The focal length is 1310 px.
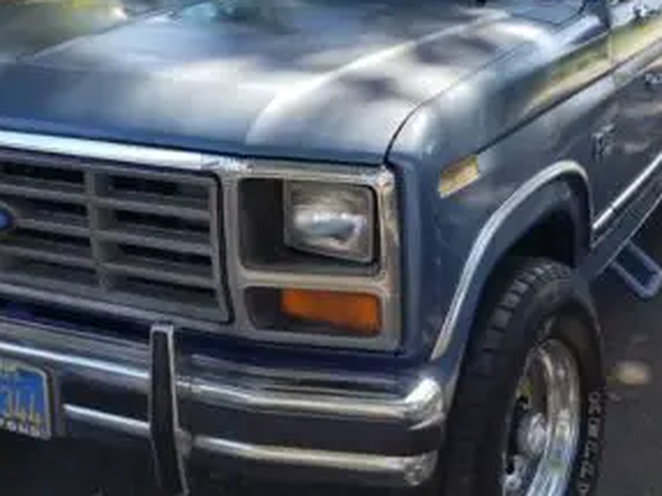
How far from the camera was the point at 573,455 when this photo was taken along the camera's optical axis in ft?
11.5

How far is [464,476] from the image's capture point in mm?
2935

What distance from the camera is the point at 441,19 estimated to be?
3544mm

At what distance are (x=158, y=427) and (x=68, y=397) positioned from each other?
258 millimetres

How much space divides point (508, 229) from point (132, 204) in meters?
0.88

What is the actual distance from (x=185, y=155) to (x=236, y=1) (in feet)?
4.19

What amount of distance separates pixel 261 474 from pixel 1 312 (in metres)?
0.77

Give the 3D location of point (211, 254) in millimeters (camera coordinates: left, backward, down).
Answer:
(249, -2738, 13)

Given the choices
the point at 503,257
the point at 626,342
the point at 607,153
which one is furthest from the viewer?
the point at 626,342

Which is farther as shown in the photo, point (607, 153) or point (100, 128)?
point (607, 153)

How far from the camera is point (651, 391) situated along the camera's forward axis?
4.62 meters

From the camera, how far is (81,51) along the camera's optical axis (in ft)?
10.3

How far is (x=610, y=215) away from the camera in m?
4.00

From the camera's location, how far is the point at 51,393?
2.93 metres

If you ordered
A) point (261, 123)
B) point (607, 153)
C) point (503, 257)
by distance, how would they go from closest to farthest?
point (261, 123) < point (503, 257) < point (607, 153)

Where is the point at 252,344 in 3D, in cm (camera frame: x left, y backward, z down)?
(17, -283, 20)

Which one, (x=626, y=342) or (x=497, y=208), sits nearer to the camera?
(x=497, y=208)

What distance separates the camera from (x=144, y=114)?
9.10 feet

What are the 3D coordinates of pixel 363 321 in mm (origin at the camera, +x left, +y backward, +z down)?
(-67, -2731, 151)

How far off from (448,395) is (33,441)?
1837mm

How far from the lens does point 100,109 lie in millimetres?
2822

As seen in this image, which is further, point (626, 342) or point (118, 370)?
point (626, 342)

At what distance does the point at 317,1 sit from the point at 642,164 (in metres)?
1.31
